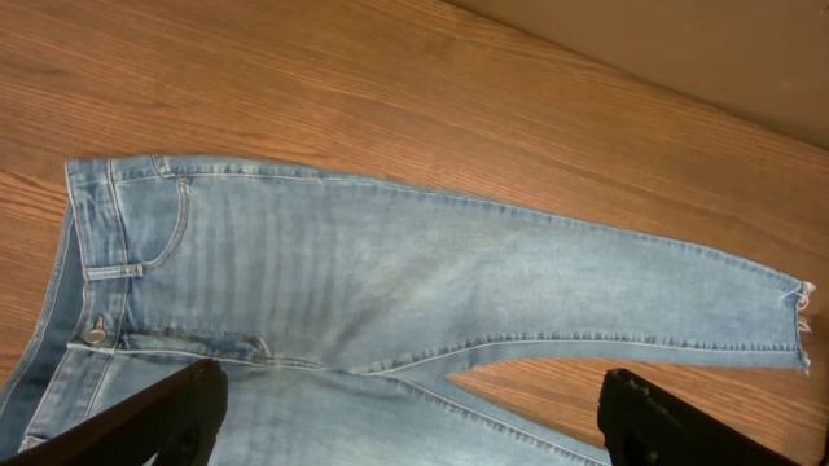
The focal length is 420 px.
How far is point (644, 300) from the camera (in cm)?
53.8
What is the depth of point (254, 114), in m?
0.48
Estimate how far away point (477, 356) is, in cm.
48.8
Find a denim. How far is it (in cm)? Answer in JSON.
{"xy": [355, 285], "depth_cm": 47.5}
